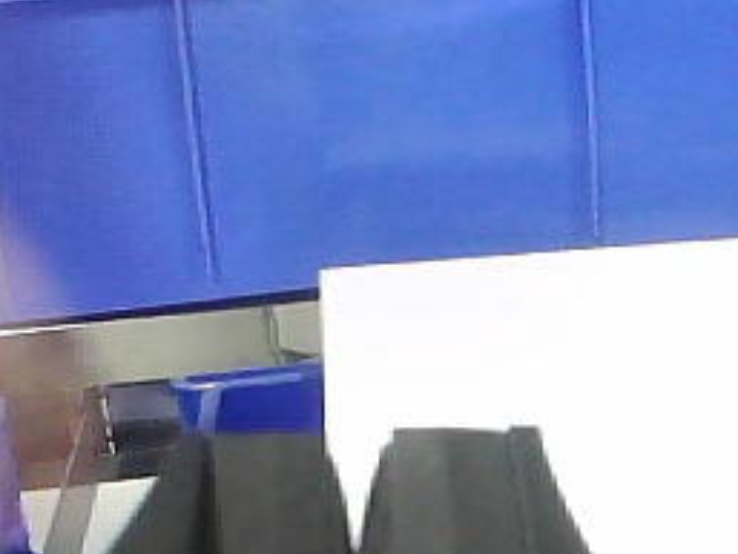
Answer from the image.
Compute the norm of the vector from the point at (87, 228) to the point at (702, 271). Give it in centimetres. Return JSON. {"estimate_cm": 28.3}
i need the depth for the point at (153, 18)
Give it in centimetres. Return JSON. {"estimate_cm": 63.7}
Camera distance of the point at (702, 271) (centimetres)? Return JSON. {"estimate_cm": 57.4}
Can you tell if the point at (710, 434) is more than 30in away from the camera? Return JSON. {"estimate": false}
